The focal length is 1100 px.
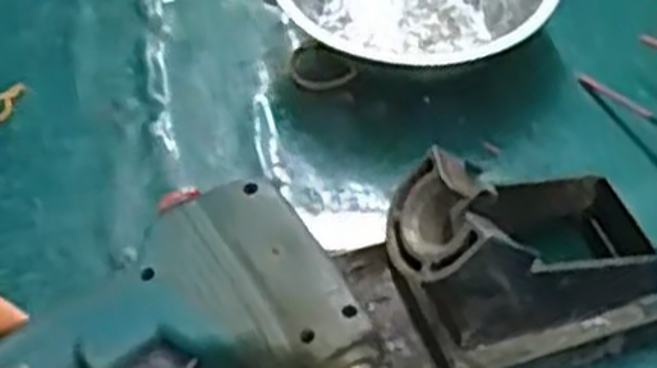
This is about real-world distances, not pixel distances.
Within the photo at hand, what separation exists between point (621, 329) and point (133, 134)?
8.64 inches

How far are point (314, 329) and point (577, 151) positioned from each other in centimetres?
16.4

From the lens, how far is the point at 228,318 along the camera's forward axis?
0.361 meters

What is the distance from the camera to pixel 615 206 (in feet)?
1.358

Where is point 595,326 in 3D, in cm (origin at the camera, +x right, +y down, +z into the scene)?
(9.3, 5.0, 38.2)

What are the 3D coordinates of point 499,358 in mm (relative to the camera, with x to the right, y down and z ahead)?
(58, 59, 374)

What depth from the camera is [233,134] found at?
475mm

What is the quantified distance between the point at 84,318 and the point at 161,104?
144 mm

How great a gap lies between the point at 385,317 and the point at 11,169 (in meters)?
0.168

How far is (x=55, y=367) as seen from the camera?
359 mm

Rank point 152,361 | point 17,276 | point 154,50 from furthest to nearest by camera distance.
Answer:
point 154,50 > point 17,276 > point 152,361

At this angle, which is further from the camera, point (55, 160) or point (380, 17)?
point (380, 17)

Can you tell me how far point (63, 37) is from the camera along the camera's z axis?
525mm

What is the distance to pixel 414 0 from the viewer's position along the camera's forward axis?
52.9 cm

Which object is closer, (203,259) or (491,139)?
(203,259)

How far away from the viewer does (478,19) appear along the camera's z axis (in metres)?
0.520

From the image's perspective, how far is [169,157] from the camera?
1.522 feet

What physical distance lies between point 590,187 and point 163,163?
176 millimetres

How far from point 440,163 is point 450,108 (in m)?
0.130

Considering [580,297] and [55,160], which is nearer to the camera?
[580,297]

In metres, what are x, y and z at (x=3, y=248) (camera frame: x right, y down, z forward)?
(-0.124, 0.025, 0.425)

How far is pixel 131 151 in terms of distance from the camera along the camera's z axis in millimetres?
468

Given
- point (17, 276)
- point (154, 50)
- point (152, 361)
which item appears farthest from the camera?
point (154, 50)
